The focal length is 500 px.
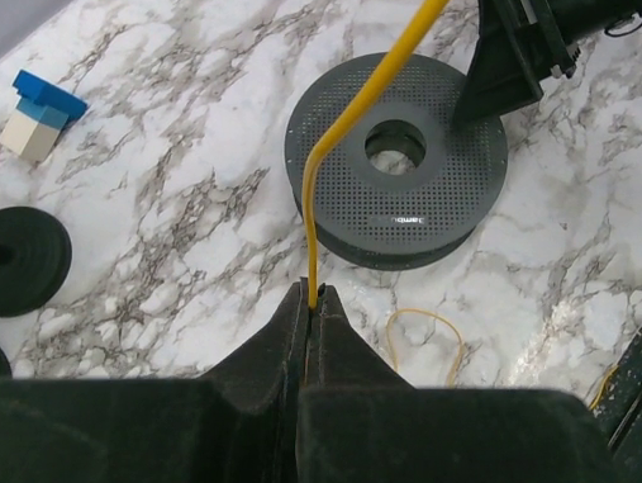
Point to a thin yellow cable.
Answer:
(358, 113)

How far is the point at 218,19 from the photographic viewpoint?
0.57 metres

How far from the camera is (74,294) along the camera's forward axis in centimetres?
48.6

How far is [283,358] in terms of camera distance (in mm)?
90

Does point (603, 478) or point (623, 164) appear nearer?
point (603, 478)

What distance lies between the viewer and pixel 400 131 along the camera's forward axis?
47.2 cm

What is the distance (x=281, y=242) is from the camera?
1.611ft

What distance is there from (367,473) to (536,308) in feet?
1.56

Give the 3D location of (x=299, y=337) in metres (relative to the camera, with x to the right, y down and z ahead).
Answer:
(-0.004, 0.020, 0.102)

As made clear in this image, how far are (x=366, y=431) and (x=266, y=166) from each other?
49.4 centimetres

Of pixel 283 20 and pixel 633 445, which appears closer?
pixel 633 445

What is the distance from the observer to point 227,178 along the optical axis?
1.685 ft

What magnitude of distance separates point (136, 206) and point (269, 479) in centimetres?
49.0

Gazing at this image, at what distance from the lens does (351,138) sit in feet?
1.46

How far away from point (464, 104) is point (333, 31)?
8.92 inches

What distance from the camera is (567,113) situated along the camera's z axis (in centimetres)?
51.6

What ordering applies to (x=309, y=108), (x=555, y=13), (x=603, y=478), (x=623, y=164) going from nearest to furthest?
(x=603, y=478), (x=555, y=13), (x=309, y=108), (x=623, y=164)

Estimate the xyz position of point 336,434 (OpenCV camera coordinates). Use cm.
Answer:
(0.1, 1.2, 3.2)
